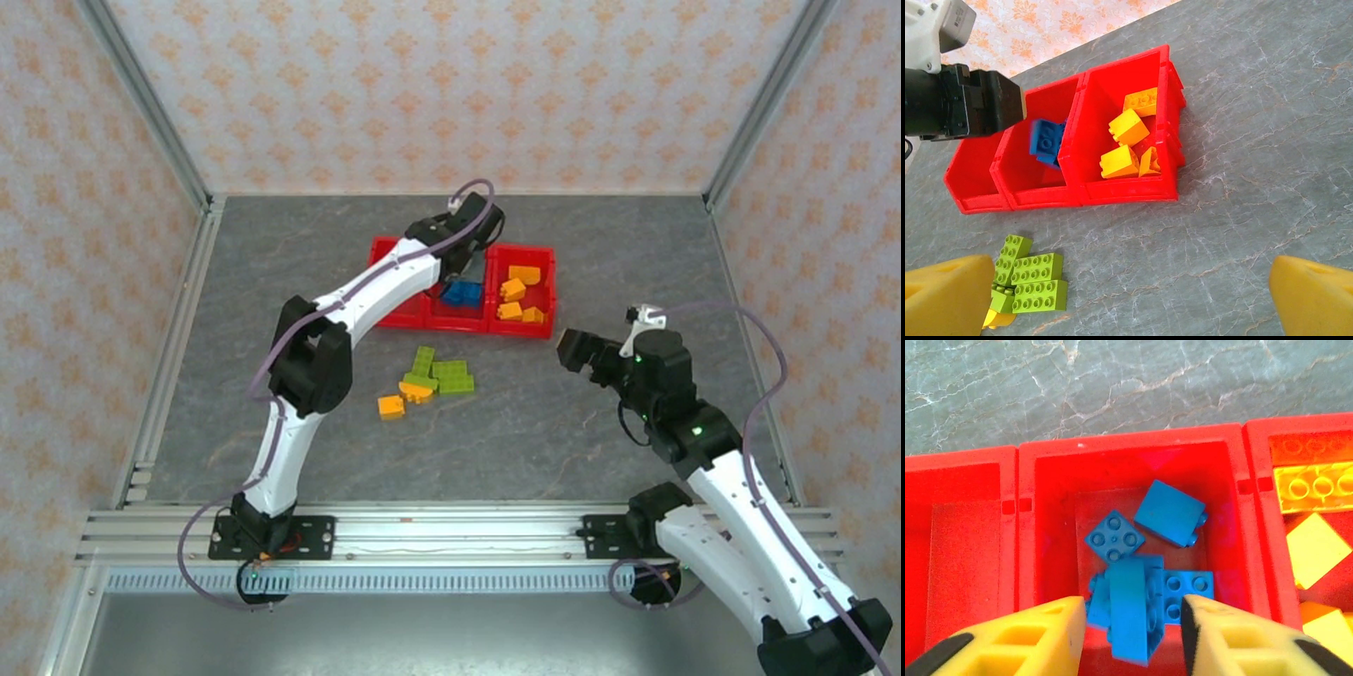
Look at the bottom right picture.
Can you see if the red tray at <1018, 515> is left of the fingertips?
Yes.
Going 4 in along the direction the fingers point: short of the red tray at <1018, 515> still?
No.
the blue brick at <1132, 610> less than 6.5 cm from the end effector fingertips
Yes.
